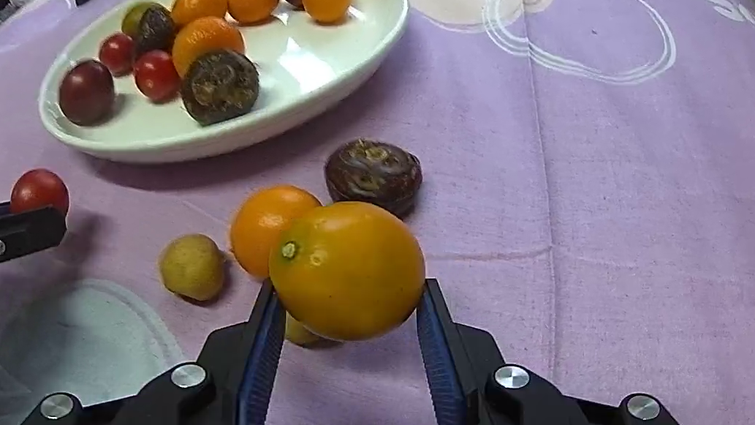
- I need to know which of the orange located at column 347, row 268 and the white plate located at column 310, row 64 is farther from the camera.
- the white plate
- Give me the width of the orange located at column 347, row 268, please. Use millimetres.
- 38 millimetres
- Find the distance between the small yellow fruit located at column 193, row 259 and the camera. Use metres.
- 0.166 metres
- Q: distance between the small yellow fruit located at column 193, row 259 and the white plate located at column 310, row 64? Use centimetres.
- 15.4 centimetres
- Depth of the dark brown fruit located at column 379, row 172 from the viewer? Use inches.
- 7.4 inches
